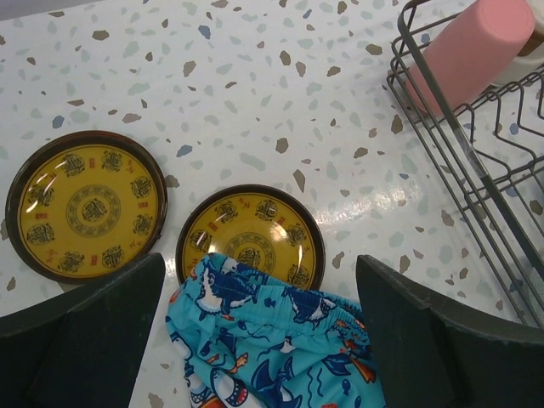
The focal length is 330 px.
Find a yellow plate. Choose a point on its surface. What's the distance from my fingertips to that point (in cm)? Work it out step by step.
Where the fingertips would meet: at (259, 261), depth ≈ 14.8 cm
Yellow plate: at (86, 206), depth ≈ 34.1 cm
Ahead = object depth - fingertip depth = 34.1 - 14.8 = 19.3 cm
Right of the fingertips ≈ -19.0 cm
Down from the fingertips ≈ -2.5 cm
Straight-line distance = √(ahead² + right² + down²) = √(19.3² + (-19.0)² + (-2.5)²) = 27.2 cm
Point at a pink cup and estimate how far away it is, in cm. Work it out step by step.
Pixel: (474, 48)
Edges: (454, 20), (503, 69)
Size in the image = √((503 - 454)² + (69 - 20)²) = 69 px
True size ≈ 6.4 cm
Depth = focal length · true size / size in the image = 330 · 6.4 / 69 = 30.6 cm
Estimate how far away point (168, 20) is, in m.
0.401
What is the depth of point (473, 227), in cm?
37.3
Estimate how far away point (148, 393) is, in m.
0.322
